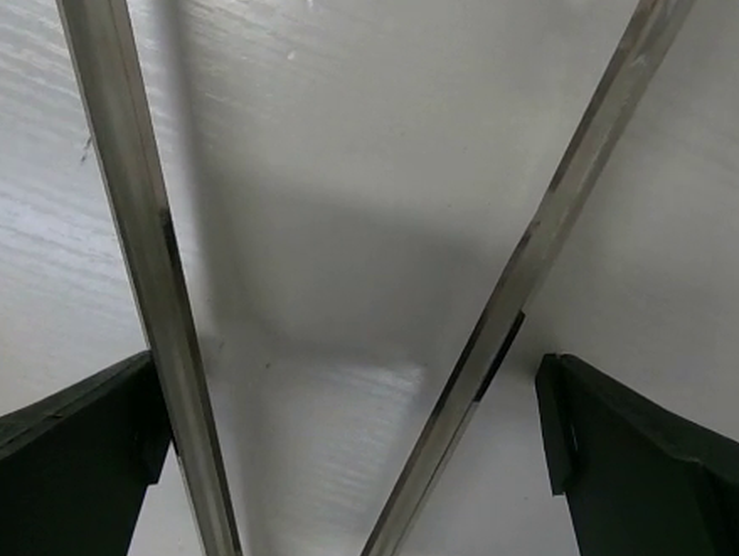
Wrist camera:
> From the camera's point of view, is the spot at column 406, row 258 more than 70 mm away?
yes
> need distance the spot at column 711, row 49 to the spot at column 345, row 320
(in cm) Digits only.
9.0
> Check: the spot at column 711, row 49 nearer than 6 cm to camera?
no
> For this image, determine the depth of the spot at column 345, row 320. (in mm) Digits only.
147
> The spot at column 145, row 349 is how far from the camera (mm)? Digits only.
154
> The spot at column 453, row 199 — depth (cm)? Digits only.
13.5
